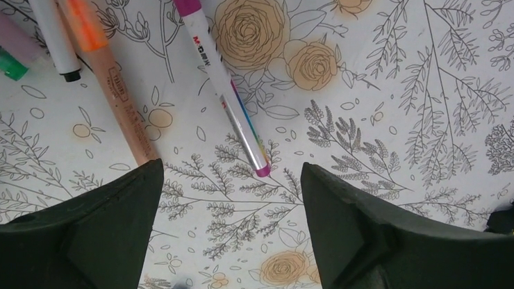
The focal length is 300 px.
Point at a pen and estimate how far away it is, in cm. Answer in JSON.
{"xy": [135, 138], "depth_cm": 15.4}
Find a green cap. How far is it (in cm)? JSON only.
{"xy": [6, 63], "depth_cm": 13.2}
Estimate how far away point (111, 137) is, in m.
0.163
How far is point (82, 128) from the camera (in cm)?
15.9
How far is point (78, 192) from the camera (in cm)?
17.6
